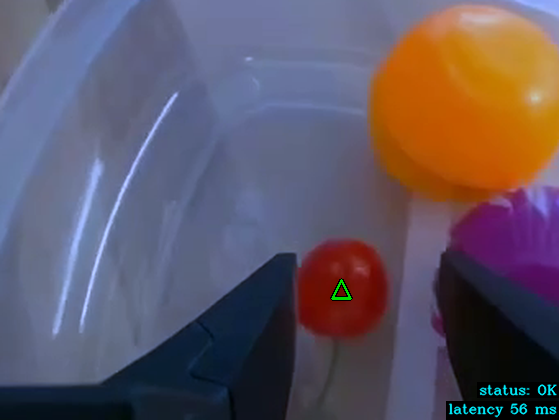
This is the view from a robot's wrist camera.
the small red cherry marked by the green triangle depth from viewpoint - 0.13m.
